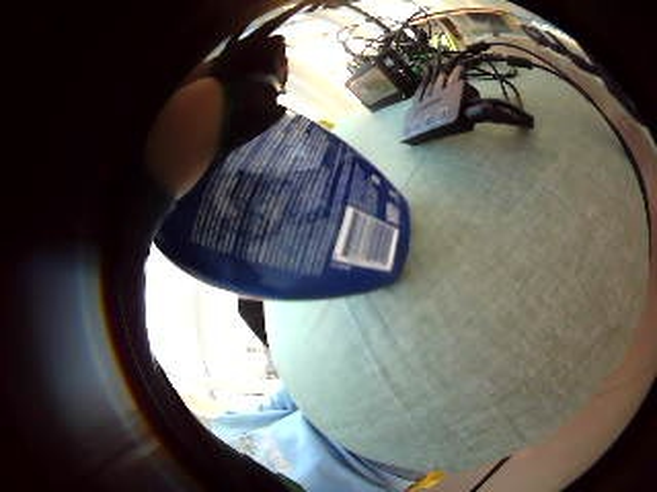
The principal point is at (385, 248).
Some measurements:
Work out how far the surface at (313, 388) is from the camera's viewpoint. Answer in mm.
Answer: about 151 millimeters
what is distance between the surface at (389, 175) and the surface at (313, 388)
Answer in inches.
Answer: about 11.1 inches
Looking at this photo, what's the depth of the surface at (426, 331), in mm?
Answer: about 102 millimeters
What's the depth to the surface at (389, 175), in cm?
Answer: about 18.1 centimeters
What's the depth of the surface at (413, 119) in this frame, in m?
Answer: about 0.140 meters
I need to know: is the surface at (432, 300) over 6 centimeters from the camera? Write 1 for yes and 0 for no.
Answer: 1
